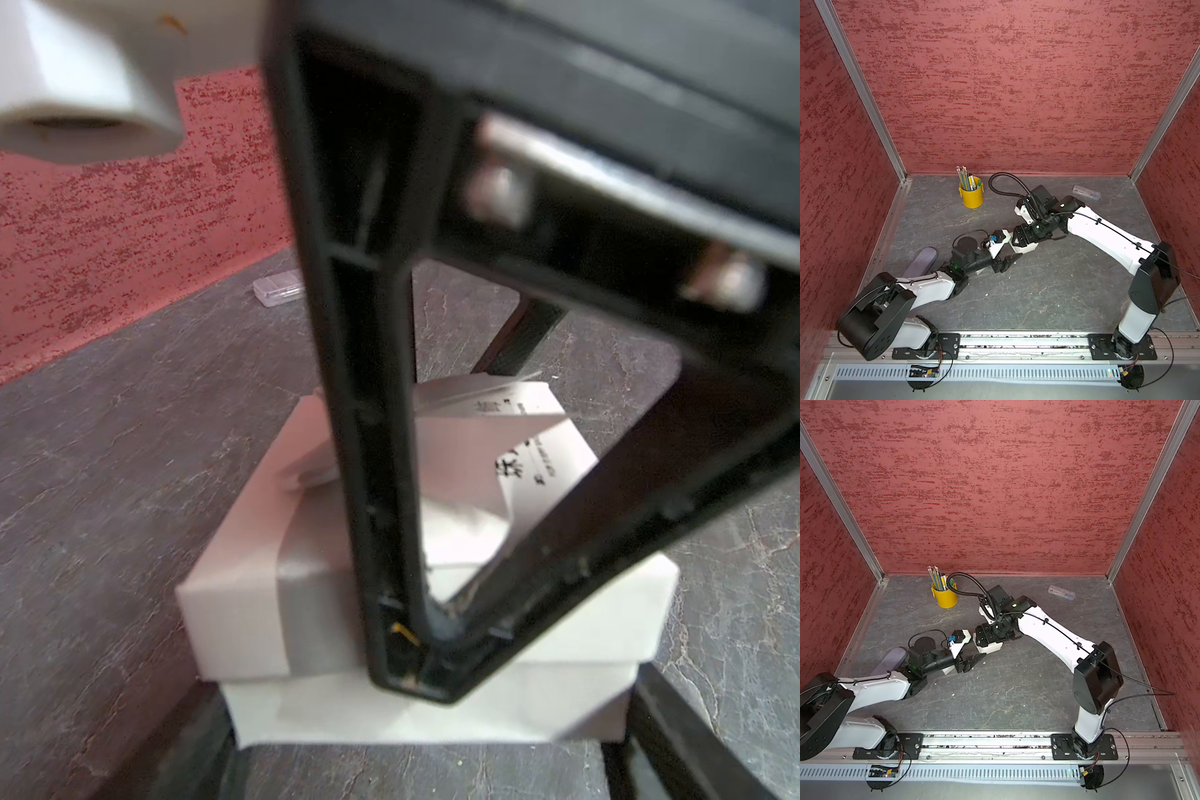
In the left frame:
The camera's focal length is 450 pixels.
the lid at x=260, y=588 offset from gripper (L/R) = 0.025 meters to the left
